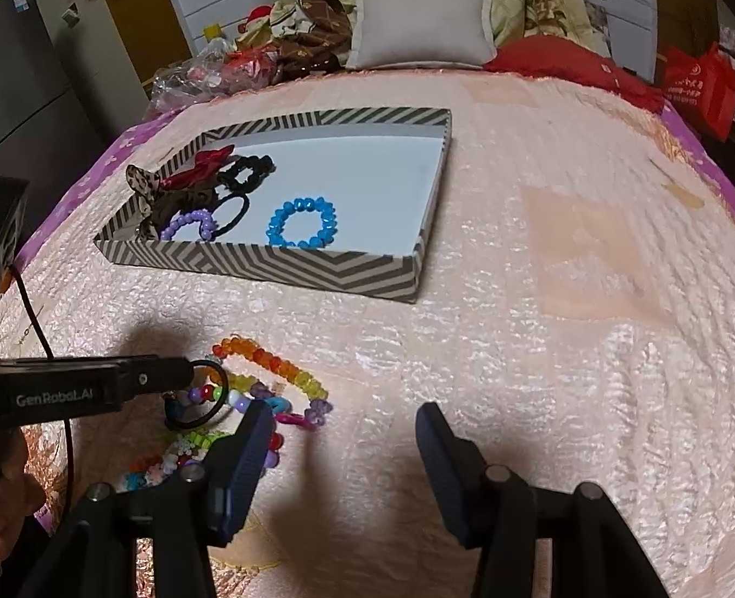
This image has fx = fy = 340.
**Can you tell me whether point (98, 417) or point (175, 213) is closer to the camera?**
point (98, 417)

**Point (508, 262) — depth, in inches? Digits only.**
8.0

**Does the camera see point (122, 199) from a shorter distance than point (245, 239)?**
No.

**Could you estimate how far point (547, 308) is from the camera, in inches? Digits only.**
7.0

**Give me the range from the camera to point (100, 468). Measure in inches. Digits only.**
5.6

**Tell me the distance between point (122, 199) and point (508, 262). Measure in inches. Digits only.**
20.8

**Say how far point (175, 213) is from point (100, 468). Measure in inches. Digits only.**
9.6

